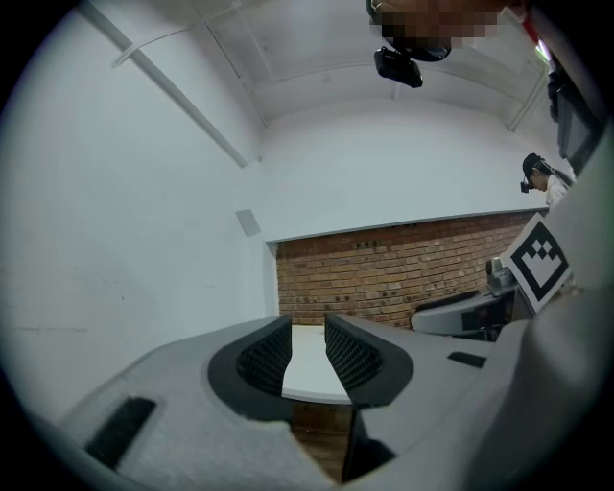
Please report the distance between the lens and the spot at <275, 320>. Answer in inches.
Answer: 3.8
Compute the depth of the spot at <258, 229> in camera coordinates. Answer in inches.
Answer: 44.6
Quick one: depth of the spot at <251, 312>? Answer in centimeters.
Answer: 102.2
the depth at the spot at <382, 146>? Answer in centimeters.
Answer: 108.3
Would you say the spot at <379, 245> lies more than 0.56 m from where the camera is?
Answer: yes
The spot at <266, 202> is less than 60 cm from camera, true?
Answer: no
